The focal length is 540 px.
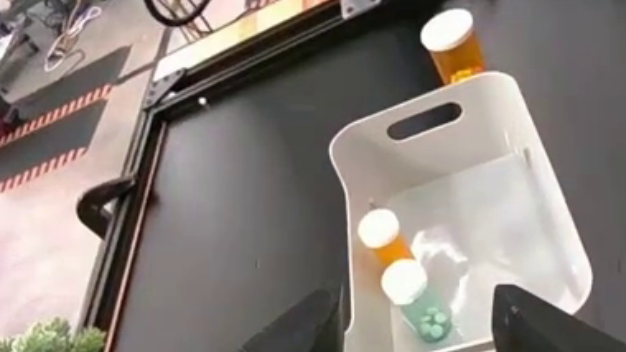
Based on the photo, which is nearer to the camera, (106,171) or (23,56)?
(106,171)

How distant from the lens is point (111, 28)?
371.9 centimetres

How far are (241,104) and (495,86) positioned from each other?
1.217ft

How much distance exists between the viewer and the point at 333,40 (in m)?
0.650

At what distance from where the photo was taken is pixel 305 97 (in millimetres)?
603

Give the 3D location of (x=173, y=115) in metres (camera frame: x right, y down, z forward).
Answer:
(-0.179, -0.077, 0.727)

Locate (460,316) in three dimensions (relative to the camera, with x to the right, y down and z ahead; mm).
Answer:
(98, 94, 342)

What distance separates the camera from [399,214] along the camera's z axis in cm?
42.2

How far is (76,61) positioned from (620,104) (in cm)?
373.3

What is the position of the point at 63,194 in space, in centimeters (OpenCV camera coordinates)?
(-113.7, 9.3, 258.3)

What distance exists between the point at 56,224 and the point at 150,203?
204.1 centimetres

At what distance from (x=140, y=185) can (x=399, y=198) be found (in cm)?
34.2

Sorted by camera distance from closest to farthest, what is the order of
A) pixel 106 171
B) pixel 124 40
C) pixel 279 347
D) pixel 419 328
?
1. pixel 279 347
2. pixel 419 328
3. pixel 106 171
4. pixel 124 40

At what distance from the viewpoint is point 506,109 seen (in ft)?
1.196

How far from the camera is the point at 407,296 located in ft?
0.987

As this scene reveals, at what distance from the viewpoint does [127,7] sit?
3.830 metres

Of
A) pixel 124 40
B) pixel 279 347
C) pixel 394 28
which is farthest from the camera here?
pixel 124 40

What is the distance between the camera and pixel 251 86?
679 millimetres

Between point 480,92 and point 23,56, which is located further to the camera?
point 23,56

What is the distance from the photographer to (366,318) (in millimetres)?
328

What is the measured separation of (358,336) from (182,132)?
1.475ft

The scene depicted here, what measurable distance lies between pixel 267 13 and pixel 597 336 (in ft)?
2.450

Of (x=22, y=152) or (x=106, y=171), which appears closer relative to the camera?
(x=106, y=171)
